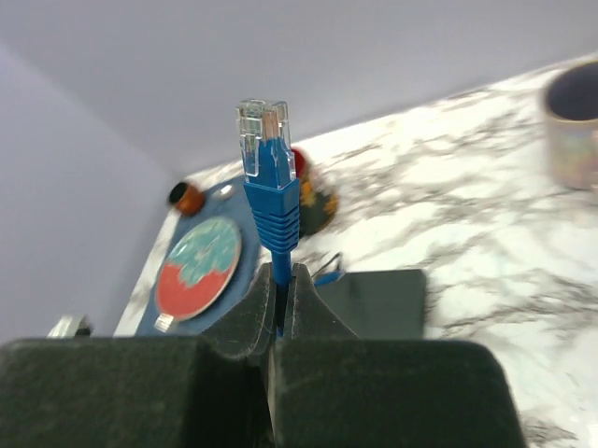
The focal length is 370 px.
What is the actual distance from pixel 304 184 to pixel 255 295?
0.451 meters

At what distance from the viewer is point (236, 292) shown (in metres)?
0.629

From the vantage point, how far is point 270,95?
0.714 metres

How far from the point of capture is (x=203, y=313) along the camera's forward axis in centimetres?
65.0

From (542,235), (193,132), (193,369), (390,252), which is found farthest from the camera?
(193,132)

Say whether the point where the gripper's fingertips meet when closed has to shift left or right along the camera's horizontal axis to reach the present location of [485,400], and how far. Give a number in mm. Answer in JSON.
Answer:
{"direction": "right", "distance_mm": 21}

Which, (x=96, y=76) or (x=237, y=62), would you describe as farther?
(x=96, y=76)

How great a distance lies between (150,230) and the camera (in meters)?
0.942

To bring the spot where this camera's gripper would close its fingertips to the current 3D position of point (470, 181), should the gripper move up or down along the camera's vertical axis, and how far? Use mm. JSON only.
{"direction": "up", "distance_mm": 82}

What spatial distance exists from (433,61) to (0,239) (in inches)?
32.81

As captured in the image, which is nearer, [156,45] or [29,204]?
[156,45]

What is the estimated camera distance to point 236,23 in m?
0.590

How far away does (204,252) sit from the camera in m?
0.748

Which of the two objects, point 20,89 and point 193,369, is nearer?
point 193,369

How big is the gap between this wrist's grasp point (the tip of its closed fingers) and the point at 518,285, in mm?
361

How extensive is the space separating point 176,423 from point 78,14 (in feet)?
2.644

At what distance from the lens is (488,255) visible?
0.442 metres

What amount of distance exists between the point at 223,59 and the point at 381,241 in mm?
429

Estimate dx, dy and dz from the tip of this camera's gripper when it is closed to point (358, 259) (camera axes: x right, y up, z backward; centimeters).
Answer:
(9.0, -3.0, -39.7)

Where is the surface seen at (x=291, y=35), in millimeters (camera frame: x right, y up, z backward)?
(-16, 310, -591)

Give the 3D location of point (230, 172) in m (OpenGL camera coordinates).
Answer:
(-0.173, 0.131, -0.894)

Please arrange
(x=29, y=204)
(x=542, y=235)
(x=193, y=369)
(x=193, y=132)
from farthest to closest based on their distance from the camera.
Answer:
1. (x=193, y=132)
2. (x=29, y=204)
3. (x=542, y=235)
4. (x=193, y=369)

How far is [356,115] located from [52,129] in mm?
645

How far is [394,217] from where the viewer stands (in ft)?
1.807

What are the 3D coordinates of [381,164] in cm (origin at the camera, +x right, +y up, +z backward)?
(13.6, 10.4, -62.5)

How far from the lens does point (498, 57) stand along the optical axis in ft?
1.828

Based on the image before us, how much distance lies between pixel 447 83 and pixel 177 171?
2.330 feet
